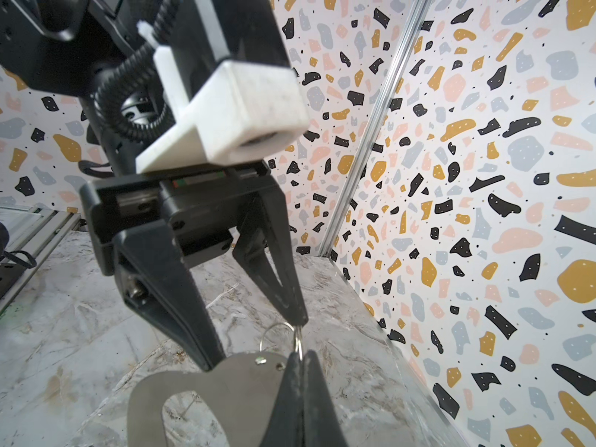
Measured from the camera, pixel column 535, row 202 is 43cm away.
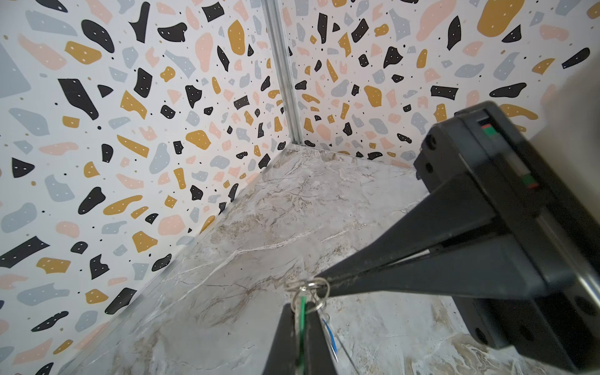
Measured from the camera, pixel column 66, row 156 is 34cm away.
